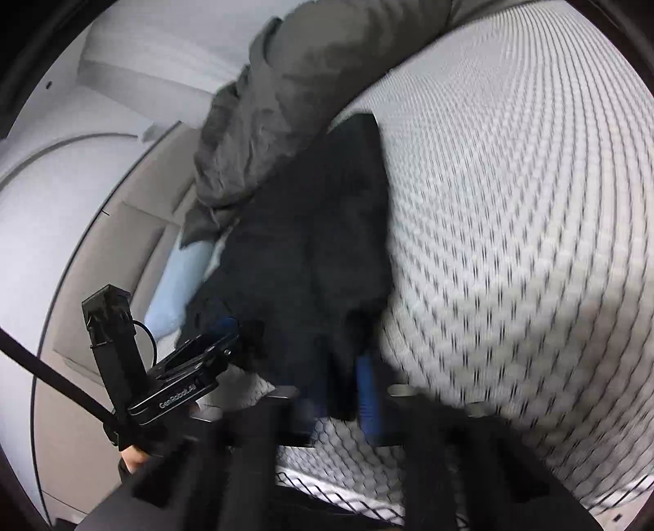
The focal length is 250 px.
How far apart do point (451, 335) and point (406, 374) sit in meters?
0.030

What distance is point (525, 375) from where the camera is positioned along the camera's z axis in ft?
0.235

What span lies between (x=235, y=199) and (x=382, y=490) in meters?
0.846

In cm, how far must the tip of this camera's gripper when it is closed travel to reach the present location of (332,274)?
6.5

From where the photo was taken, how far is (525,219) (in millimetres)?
96

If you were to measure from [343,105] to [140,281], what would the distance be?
124.8cm

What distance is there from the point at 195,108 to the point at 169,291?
1.552 metres

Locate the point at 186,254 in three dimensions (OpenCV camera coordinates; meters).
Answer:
(-0.589, -0.103, 0.861)

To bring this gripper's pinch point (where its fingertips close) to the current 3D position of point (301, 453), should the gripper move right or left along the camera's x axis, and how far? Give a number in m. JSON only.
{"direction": "left", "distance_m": 0.024}

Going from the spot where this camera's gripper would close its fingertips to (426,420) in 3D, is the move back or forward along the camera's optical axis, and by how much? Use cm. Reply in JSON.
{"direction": "back", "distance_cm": 6.5}

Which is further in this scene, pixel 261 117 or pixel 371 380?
pixel 261 117

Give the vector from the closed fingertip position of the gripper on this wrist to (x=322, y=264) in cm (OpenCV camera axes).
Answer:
(-1.2, -4.9, 6.6)

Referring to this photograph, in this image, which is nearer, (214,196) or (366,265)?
(366,265)

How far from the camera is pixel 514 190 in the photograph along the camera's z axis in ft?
0.346

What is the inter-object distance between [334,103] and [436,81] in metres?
0.323

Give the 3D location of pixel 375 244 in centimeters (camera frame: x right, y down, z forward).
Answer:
(2.6, -2.4, 16.7)

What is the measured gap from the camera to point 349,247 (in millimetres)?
182

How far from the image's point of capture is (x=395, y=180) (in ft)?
0.643

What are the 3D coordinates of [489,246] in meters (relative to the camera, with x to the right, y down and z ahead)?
(0.076, -0.017, 0.108)

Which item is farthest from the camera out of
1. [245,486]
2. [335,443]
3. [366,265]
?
[366,265]

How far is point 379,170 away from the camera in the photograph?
0.207 m

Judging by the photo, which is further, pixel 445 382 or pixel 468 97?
pixel 468 97

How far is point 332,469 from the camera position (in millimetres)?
117

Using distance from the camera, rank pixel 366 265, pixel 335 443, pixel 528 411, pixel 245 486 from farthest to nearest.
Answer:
1. pixel 366 265
2. pixel 335 443
3. pixel 528 411
4. pixel 245 486

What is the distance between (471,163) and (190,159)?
74.36 inches

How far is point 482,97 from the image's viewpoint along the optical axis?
0.147 meters

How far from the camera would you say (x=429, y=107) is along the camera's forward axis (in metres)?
0.204
